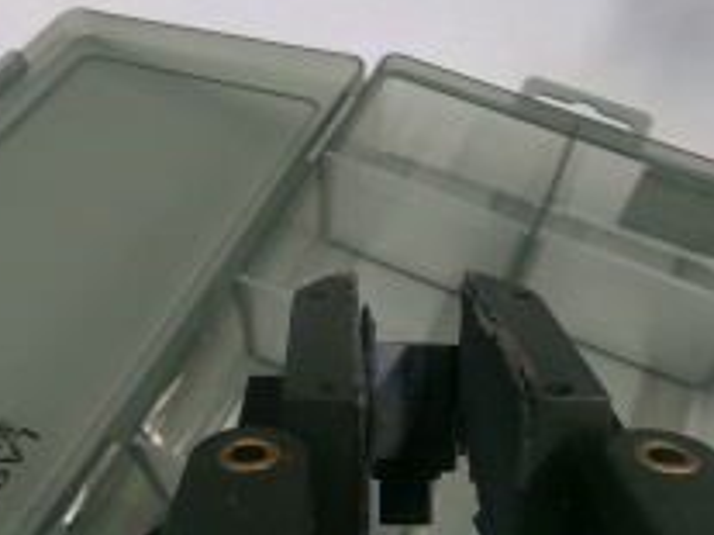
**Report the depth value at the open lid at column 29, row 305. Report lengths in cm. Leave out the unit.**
23.1

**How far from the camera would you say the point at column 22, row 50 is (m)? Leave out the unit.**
0.289

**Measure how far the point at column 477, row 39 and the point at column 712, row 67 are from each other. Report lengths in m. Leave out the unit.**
0.096

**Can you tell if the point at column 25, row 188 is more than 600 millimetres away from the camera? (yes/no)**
No

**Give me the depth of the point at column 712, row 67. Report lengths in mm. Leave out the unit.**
310

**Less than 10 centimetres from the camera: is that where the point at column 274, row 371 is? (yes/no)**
No

